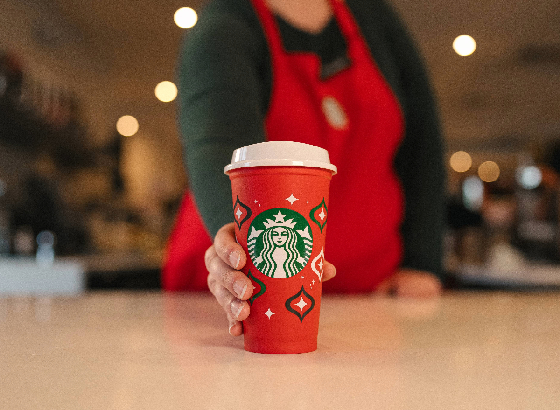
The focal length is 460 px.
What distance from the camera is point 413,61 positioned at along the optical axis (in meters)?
1.07

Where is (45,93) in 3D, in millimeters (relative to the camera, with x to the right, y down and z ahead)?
(-1449, -690, 2814)

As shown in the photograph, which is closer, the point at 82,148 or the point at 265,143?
the point at 265,143

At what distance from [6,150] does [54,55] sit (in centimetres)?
94

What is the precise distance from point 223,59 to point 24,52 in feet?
9.84

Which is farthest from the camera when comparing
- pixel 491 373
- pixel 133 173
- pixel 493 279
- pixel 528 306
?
pixel 133 173

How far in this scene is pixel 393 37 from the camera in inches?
41.4

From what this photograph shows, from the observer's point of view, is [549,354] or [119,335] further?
[119,335]

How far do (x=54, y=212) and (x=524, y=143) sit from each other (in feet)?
29.9

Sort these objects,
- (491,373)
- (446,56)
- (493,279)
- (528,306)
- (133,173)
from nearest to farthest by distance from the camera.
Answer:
1. (491,373)
2. (528,306)
3. (493,279)
4. (446,56)
5. (133,173)

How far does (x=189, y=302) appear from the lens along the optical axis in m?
0.80

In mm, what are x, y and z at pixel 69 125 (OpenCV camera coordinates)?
(-1445, -547, 3131)

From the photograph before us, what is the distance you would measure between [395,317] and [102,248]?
11.0 ft

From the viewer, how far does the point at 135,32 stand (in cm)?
389

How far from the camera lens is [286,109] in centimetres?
83

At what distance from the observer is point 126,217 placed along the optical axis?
15.3ft

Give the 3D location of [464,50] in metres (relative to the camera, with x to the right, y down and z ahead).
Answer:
(1.66, -1.39, 4.11)

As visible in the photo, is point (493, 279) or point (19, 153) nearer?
point (493, 279)

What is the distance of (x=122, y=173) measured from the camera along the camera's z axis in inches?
186

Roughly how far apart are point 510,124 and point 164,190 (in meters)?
6.01

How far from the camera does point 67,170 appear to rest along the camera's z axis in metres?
3.75

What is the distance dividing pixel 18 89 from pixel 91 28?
153 centimetres

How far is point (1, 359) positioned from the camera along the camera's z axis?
1.37ft
